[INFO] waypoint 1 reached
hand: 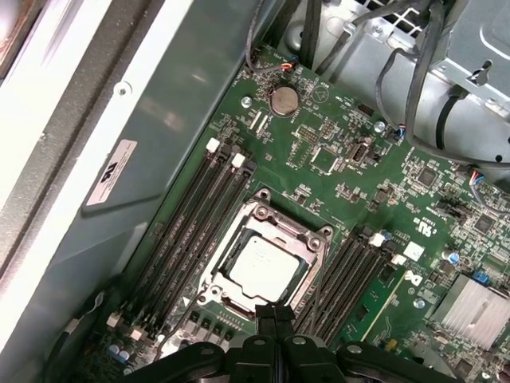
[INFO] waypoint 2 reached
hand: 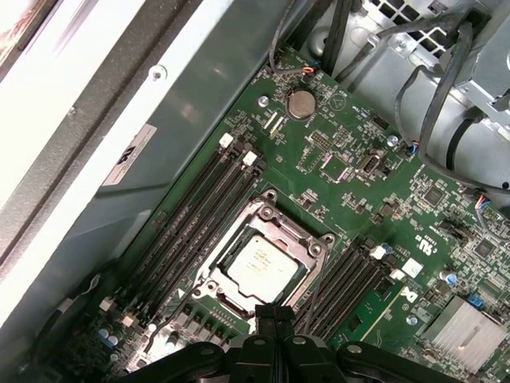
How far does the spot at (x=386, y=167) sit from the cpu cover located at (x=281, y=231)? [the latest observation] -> About 9.4 cm.
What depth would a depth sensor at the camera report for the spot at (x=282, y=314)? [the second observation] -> About 14.0 cm.
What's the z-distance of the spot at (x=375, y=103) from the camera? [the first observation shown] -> About 25.0 cm.
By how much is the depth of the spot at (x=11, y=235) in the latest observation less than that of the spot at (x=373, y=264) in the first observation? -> 15.1 cm.
